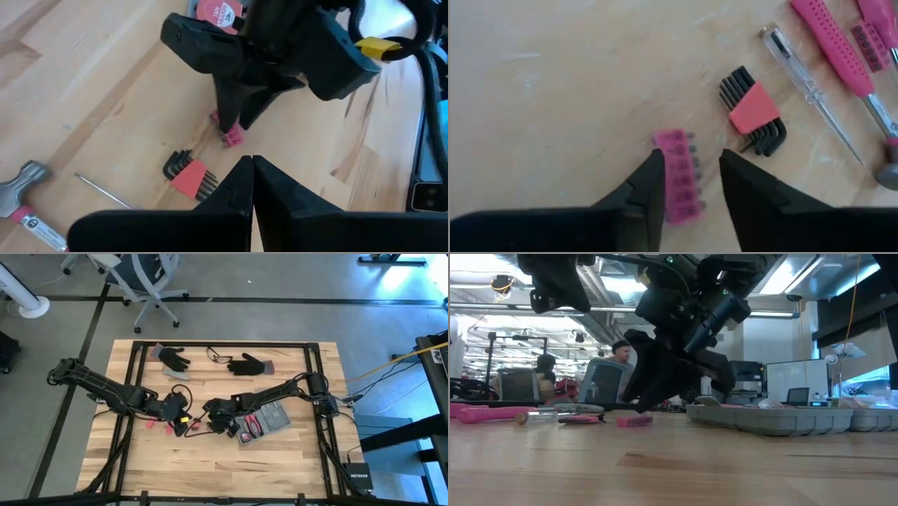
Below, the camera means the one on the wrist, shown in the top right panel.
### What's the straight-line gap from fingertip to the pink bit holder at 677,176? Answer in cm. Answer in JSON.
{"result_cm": 1.5}

